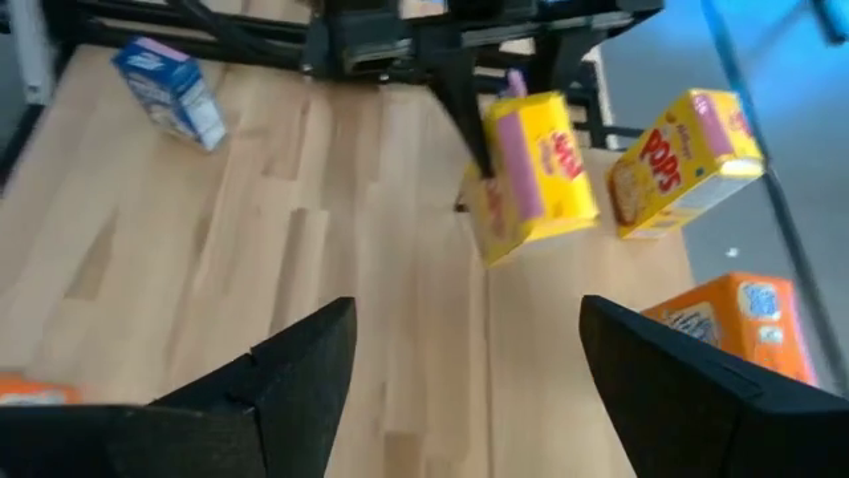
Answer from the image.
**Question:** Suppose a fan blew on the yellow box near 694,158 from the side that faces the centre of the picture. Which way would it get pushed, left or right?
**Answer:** right

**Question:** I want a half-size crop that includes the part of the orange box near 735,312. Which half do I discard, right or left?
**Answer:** left

